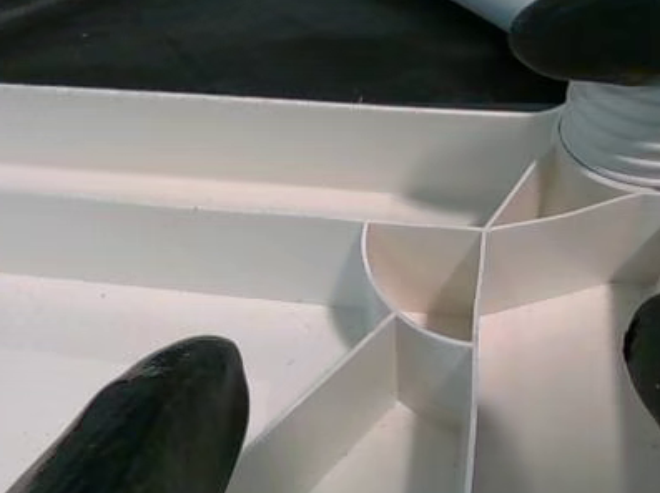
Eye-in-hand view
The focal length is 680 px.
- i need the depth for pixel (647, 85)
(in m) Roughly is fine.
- 0.15 metres or so.
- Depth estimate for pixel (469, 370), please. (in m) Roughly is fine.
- I'd say 0.15 metres.
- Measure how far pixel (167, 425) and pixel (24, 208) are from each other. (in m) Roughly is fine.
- roughly 0.14 metres
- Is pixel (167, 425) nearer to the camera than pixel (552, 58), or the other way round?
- Pixel (167, 425), it seems.
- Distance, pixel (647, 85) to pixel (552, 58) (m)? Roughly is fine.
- About 0.02 metres apart.
